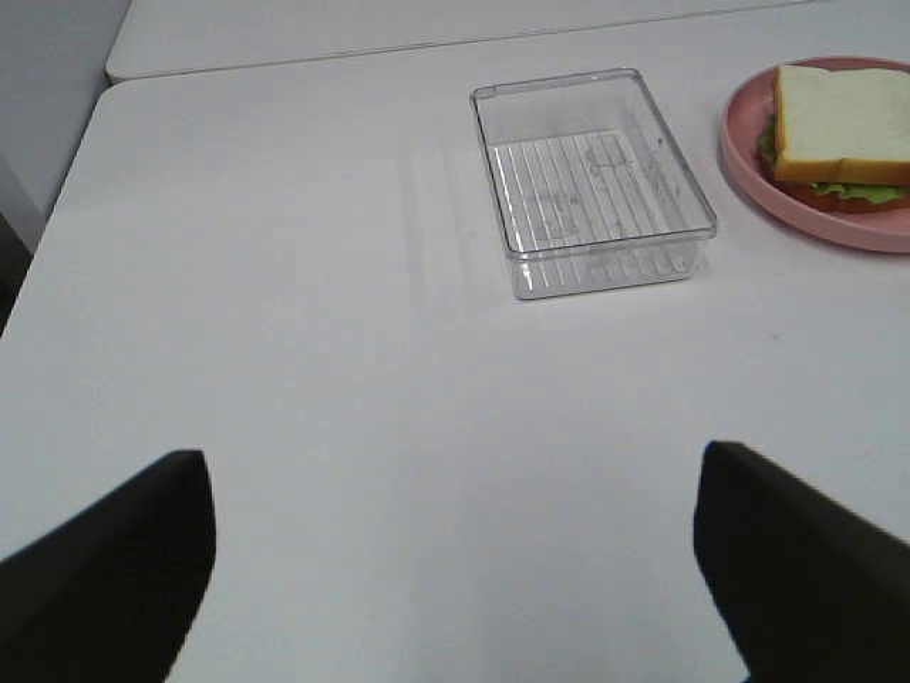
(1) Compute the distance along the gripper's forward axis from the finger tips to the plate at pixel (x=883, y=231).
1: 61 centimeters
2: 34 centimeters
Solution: 2
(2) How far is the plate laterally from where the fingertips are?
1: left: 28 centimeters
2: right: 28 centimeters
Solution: 2
